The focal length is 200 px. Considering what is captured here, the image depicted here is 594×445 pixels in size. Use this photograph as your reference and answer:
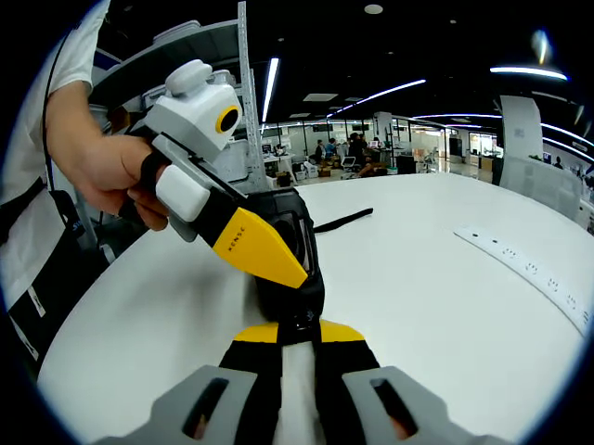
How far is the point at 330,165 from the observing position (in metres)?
5.241

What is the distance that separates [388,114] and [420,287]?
20.992 feet

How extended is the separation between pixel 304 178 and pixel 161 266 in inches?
190.27

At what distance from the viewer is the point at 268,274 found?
10.0 cm

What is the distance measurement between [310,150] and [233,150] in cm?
485.2

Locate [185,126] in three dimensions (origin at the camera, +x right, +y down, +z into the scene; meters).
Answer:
(-0.082, -0.073, 0.108)

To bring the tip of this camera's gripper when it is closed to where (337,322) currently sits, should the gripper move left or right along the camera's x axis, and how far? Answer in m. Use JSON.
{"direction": "right", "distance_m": 0.022}

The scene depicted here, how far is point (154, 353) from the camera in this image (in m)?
0.095

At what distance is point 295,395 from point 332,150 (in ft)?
19.062

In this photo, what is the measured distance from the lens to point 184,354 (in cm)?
10.1

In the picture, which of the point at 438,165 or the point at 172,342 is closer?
the point at 172,342

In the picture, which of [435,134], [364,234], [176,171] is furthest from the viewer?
[435,134]

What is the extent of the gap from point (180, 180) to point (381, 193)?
419 mm

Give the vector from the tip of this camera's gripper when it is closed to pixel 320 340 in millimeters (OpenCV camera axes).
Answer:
(6, -7, -41)

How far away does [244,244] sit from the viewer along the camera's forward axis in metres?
0.097

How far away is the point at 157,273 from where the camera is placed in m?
0.206

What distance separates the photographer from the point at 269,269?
0.328 feet

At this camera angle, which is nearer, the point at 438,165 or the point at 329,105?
the point at 438,165

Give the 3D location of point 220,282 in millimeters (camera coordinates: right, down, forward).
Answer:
(-82, 55, 184)

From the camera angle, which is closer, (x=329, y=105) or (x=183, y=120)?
(x=183, y=120)

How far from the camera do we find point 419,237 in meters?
0.214

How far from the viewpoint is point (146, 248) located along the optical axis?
0.937 feet

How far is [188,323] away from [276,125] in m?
6.197

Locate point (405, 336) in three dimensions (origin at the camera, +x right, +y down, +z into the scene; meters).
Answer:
(0.069, 0.070, 0.102)

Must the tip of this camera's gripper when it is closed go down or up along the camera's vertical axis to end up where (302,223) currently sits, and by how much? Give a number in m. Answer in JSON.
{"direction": "up", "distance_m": 0.065}

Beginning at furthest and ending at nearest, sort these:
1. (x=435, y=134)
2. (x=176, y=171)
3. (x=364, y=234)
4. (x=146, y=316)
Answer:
(x=435, y=134) → (x=364, y=234) → (x=146, y=316) → (x=176, y=171)

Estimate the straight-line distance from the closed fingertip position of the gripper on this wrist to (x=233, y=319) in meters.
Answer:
0.059
